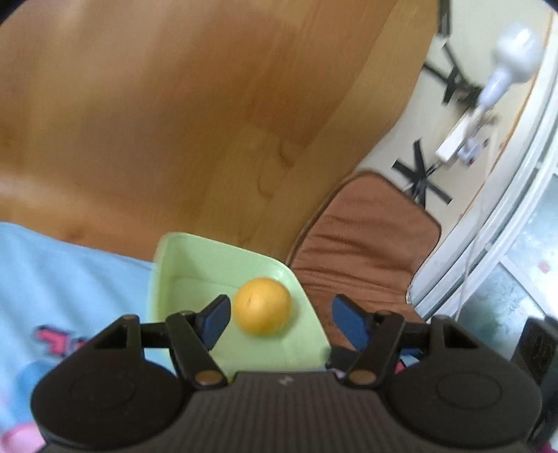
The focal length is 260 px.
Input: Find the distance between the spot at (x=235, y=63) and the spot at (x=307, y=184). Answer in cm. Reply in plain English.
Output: Roughly 19.0 cm in a straight line.
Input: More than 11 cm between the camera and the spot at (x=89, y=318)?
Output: yes
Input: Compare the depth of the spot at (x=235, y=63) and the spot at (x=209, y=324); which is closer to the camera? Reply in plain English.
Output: The spot at (x=209, y=324) is closer to the camera.
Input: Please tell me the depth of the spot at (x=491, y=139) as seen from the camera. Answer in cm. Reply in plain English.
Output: Its depth is about 43.1 cm.
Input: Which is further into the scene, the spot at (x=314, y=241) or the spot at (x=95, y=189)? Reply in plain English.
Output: The spot at (x=314, y=241) is the farther one.
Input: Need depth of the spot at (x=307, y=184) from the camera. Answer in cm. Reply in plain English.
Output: About 35.2 cm from the camera.
